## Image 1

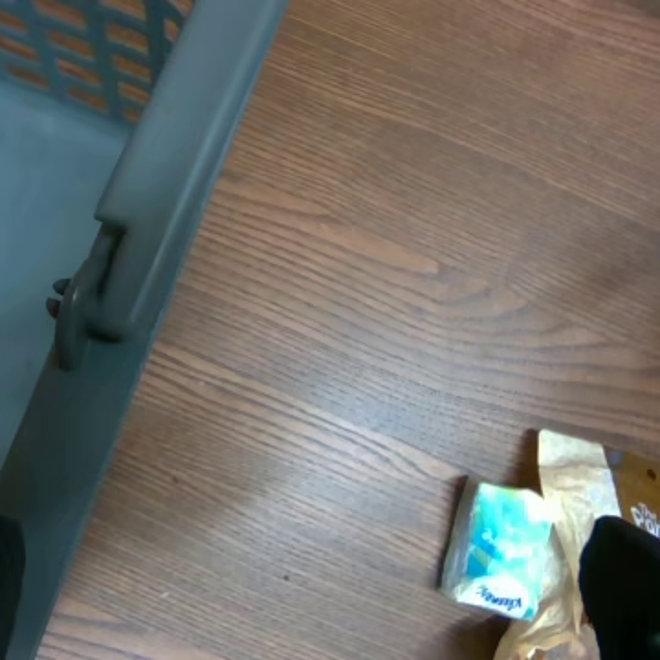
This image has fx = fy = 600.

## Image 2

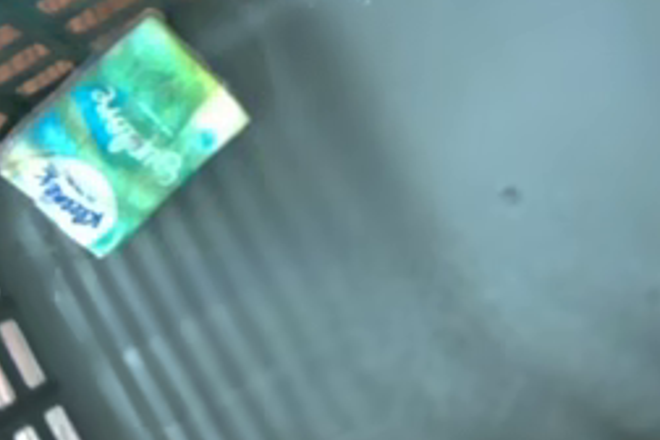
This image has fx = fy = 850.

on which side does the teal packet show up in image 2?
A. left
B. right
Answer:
A.
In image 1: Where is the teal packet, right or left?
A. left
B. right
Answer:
B.
